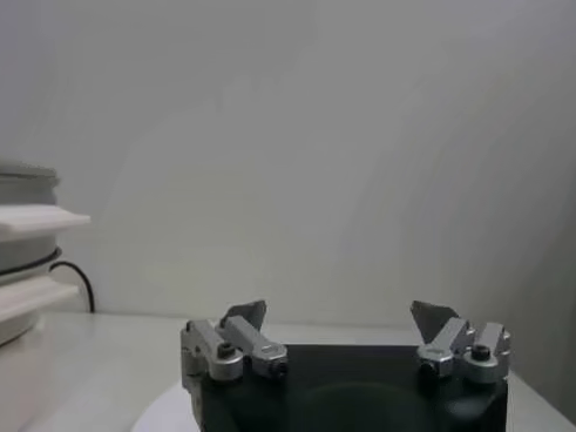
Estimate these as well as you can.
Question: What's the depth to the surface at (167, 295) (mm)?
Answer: 659 mm.

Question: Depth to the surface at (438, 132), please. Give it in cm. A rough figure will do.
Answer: 61 cm.

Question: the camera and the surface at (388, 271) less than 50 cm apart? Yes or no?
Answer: No.

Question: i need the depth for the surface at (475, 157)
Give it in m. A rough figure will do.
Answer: 0.61 m.

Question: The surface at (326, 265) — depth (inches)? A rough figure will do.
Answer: 25 in.

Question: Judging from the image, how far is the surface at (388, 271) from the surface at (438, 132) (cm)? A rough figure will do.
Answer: 24 cm.

